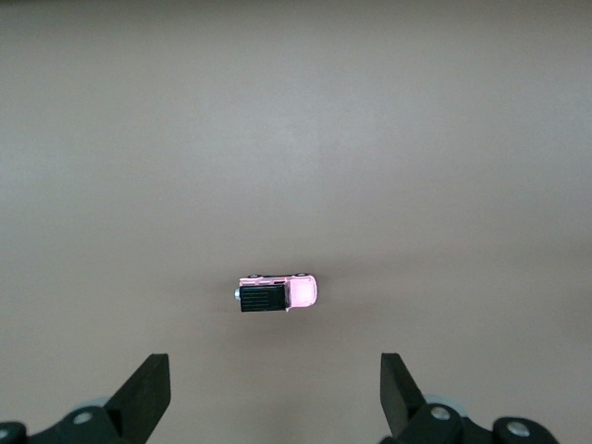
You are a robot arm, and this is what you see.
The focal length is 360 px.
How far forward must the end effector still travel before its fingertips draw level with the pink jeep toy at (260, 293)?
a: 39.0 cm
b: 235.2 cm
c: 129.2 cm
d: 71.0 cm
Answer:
a
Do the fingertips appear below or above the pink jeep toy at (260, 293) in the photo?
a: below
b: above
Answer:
a
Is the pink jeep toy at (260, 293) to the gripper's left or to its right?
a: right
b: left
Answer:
b
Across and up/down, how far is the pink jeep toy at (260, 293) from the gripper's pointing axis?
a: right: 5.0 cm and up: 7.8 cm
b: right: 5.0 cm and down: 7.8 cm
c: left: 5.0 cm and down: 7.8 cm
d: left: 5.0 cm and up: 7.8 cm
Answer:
c
